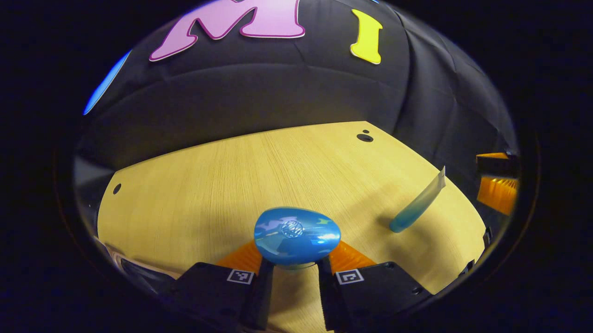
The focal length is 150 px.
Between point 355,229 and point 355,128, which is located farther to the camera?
point 355,128

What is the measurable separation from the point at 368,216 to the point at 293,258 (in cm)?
18.6

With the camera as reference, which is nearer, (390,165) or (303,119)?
(390,165)

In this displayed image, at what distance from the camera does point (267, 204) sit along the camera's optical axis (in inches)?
9.33

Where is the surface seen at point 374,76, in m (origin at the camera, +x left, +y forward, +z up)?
(-0.260, 0.367, 0.351)

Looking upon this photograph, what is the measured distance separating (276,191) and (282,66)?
1.068 feet

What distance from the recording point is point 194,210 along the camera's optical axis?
21.1 cm

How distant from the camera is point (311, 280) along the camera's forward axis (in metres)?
0.134

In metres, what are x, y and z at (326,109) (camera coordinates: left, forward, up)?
(-0.092, 0.441, 0.206)

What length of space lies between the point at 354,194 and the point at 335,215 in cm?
6.5

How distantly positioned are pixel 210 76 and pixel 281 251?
385 millimetres

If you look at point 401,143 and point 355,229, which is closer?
point 355,229

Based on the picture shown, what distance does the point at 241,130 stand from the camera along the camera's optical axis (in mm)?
396

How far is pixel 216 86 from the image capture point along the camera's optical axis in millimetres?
268

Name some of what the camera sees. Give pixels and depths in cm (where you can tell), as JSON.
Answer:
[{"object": "wooden table", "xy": [208, 185], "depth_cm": 26.2}, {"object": "blue-and-clear tube", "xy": [418, 203]}, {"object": "glossy blue bottle", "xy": [297, 236], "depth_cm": 8.4}]

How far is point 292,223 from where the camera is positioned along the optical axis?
3.56 inches

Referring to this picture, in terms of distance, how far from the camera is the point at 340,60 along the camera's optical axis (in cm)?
30.4

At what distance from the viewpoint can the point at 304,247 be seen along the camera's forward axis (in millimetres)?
81
